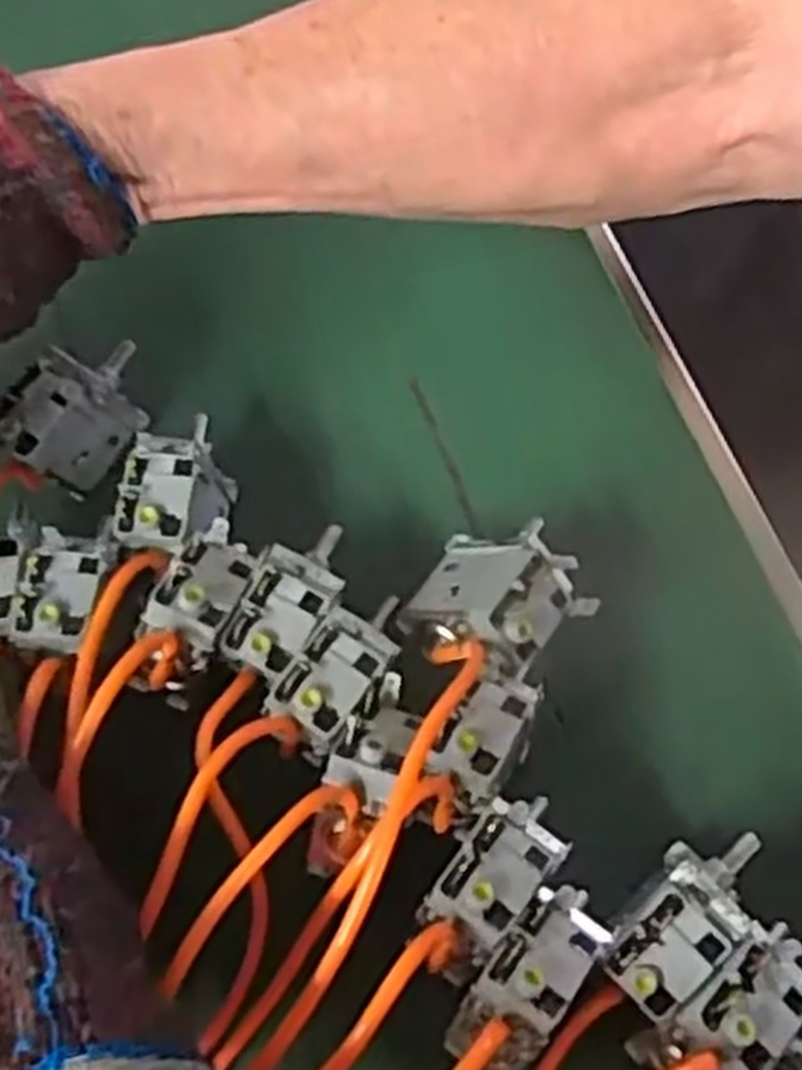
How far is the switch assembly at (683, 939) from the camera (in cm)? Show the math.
Endpoints: (616, 983), (760, 842)
Physical span ≈ 5.8 cm
Span in the image = √((760 − 616)² + (983 − 842)²) = 202 px
Focal length ≈ 1110 px
Depth = focal length × physical span / span in the image = 1110 × 5.8 / 202 = 31.9 cm
